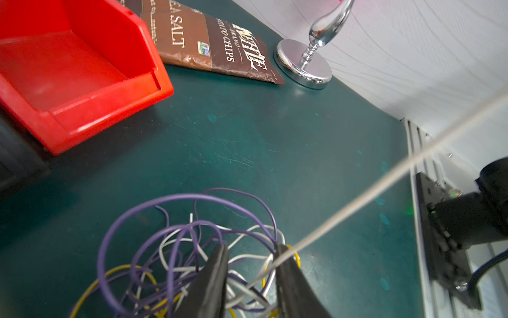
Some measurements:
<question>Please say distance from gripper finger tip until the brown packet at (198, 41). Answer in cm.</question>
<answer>around 29.9 centimetres</answer>
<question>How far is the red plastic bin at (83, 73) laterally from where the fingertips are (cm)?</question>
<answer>left by 19.1 centimetres</answer>
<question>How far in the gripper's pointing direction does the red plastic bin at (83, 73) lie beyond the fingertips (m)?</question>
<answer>around 0.157 metres</answer>
